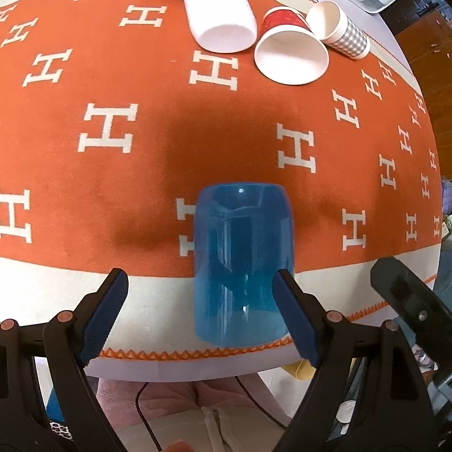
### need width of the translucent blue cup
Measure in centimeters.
6

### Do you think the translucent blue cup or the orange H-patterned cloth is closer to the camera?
translucent blue cup

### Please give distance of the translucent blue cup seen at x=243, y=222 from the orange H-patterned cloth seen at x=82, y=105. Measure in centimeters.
17

